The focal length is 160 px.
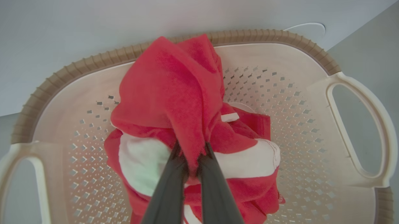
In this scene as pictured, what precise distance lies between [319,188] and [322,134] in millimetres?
69

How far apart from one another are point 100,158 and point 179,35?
0.554ft

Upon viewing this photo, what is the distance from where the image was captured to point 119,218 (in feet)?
0.61

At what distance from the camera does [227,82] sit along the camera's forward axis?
23.0 centimetres

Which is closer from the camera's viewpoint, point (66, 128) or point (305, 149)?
point (66, 128)

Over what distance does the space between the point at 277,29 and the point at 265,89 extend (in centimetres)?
8.8

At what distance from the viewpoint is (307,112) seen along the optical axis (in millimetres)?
204

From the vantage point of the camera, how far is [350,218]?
15.1cm

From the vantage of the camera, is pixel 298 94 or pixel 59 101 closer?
pixel 59 101

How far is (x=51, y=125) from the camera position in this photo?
0.14 m

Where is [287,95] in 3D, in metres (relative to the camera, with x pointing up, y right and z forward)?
(0.022, 0.122, 0.217)

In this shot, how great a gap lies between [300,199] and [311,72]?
0.16 m

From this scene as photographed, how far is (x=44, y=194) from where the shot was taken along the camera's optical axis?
0.12 metres

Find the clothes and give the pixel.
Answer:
(171,91)

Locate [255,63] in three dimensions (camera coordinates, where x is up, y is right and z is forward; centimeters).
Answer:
(6.0, 7.0, 19.7)

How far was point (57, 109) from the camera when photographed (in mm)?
138

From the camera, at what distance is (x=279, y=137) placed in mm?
246
